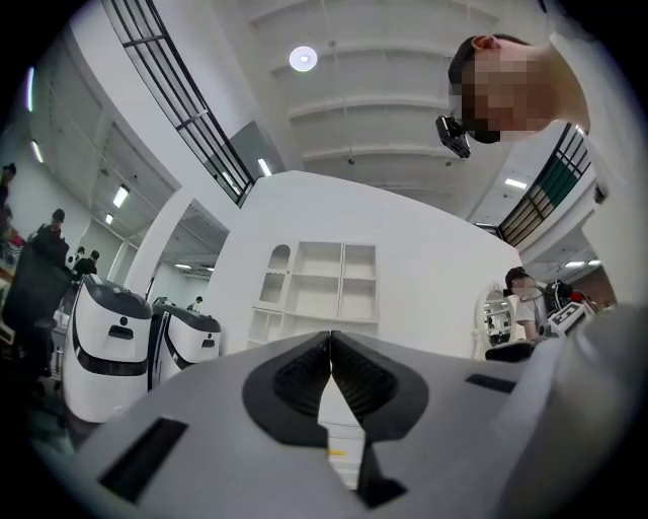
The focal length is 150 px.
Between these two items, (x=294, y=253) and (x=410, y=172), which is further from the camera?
(x=410, y=172)

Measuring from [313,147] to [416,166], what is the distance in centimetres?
344.0

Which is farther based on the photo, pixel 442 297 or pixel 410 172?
pixel 410 172

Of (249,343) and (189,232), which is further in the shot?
(189,232)

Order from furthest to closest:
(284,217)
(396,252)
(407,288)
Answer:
(284,217)
(396,252)
(407,288)

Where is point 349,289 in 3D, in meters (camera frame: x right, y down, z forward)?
(0.202, 0.290, 1.387)

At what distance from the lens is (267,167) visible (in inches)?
157.35

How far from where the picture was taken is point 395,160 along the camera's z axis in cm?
420.3

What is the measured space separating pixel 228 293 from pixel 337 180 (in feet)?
7.113

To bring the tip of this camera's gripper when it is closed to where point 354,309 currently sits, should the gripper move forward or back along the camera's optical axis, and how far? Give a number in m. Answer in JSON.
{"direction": "forward", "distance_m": 1.190}

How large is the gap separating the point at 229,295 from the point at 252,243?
731 mm

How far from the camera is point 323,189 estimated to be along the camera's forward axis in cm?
213.6

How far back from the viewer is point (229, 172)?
7.192 ft

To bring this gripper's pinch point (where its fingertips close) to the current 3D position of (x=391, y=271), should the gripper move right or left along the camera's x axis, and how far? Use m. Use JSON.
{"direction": "right", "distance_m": 0.595}

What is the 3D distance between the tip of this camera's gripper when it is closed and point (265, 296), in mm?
1241

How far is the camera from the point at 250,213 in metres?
2.253

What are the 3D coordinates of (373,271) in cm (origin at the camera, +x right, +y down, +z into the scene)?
(39.2, 11.4, 129.6)

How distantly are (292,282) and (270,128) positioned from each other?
3.860 meters

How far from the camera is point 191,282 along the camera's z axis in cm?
483.3

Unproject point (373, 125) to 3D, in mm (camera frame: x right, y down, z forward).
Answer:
(1275, -3766, 3437)

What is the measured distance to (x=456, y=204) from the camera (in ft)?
14.938

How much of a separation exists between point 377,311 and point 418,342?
0.514 metres

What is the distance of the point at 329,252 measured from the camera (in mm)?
1495

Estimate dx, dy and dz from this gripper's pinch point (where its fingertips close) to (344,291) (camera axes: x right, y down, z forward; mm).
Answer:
(147, 254, 1276)

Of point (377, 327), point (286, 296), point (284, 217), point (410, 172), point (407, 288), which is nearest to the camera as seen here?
point (377, 327)

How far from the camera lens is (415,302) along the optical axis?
4.016 ft

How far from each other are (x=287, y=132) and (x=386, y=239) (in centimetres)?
437.6
